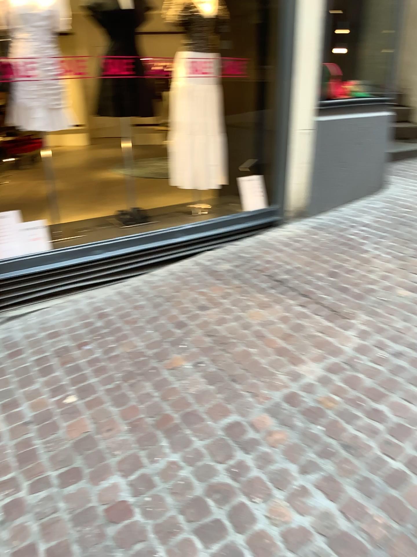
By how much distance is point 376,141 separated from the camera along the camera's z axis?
4.52 meters

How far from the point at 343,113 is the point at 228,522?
12.0 ft

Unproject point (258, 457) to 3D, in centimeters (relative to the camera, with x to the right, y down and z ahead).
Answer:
(20, 73, 183)

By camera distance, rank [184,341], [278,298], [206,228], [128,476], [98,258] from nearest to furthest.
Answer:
[128,476] < [184,341] < [278,298] < [98,258] < [206,228]

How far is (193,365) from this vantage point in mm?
2402

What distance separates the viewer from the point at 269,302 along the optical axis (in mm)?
2895

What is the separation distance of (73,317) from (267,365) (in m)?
1.31

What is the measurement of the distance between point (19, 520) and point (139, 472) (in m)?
0.45

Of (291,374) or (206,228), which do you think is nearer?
(291,374)

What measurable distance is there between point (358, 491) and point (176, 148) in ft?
9.36

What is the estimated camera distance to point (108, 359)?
2.50 meters

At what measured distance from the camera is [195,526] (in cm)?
158

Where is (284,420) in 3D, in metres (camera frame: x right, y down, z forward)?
(0.33, 0.64, 2.00)

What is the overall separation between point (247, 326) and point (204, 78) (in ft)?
7.13

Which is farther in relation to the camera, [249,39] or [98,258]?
[249,39]

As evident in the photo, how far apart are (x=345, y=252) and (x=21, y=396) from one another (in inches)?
94.6

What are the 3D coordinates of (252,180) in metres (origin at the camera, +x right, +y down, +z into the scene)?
(0.39, -0.80, 4.02)

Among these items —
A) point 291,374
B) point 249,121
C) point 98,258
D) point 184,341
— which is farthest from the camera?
point 249,121

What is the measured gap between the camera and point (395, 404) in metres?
2.00

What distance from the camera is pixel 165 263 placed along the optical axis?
3.58 m

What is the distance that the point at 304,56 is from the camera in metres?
3.72

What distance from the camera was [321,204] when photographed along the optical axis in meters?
4.28

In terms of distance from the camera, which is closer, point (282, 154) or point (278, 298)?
point (278, 298)
